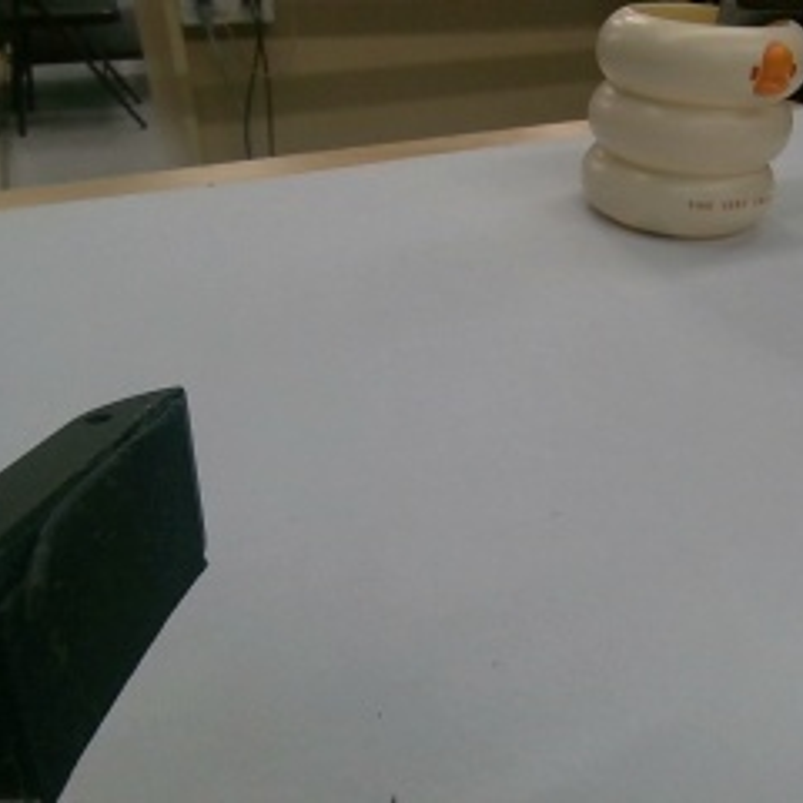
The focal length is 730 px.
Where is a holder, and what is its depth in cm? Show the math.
Pixel: (690, 118)
Endpoints: (588, 100), (789, 140)
Span in pixels = sqrt((789 - 588)**2 + (140 - 100)**2) = 205 px
Real span ~ 10.0 cm
Depth = focal length * real span / span in pixels = 730 * 10.0 / 205 = 35.6 cm
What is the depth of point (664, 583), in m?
0.188
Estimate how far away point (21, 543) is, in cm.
6.1
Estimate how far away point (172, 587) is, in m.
0.086
